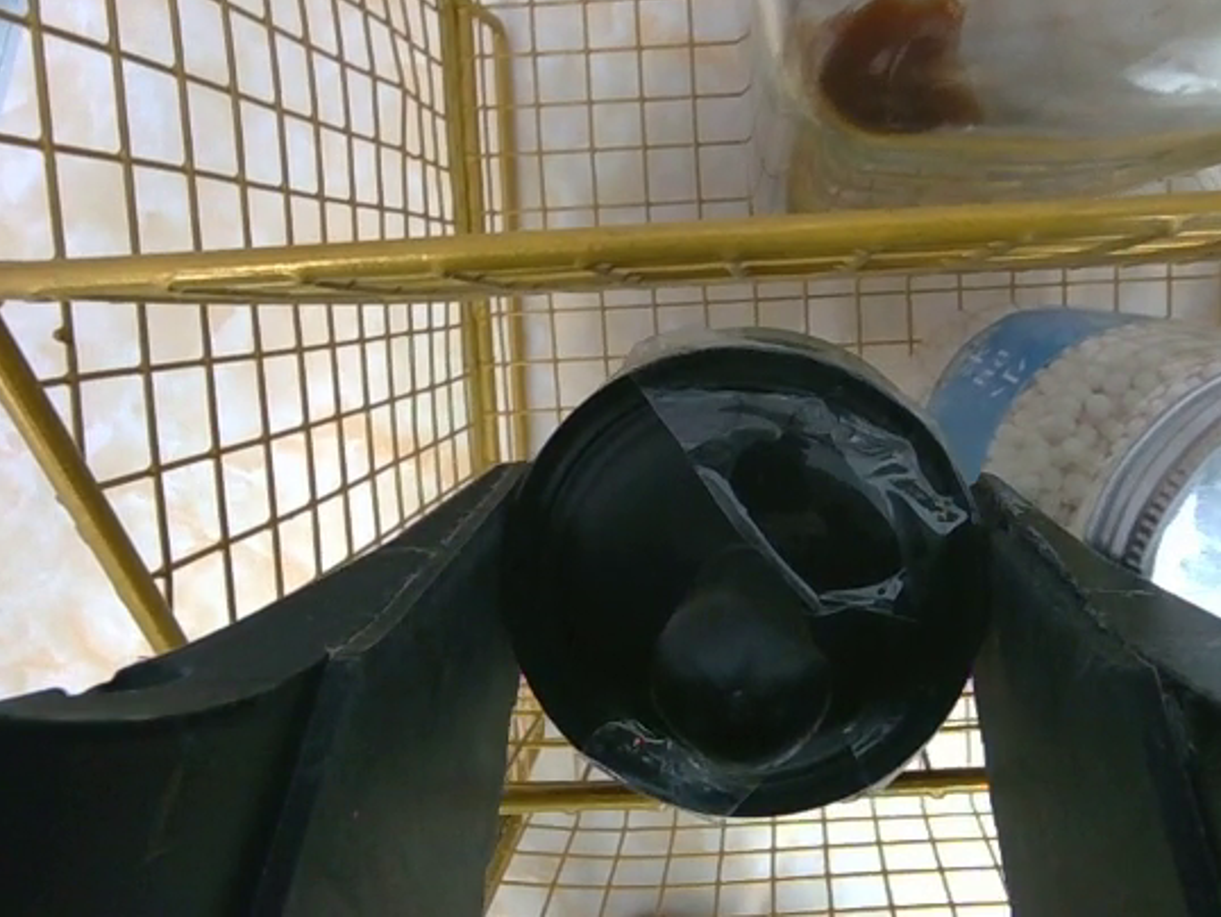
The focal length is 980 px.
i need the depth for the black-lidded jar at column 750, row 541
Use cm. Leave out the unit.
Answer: 12
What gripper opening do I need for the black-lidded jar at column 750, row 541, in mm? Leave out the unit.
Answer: 61
